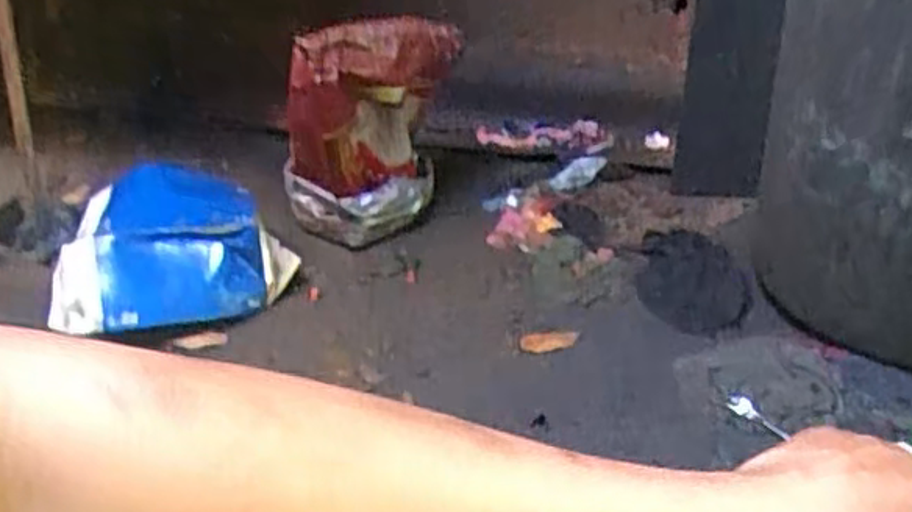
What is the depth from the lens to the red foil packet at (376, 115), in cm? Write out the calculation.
Edge pixels: (363, 18), (363, 249)
Physical span parallel to the image plane ≈ 31.9 cm
Span in the image = 249 - 18 = 231 px
Focal length ≈ 930 px
Depth = focal length × physical span / span in the image = 930 × 31.9 / 231 = 128.4 cm
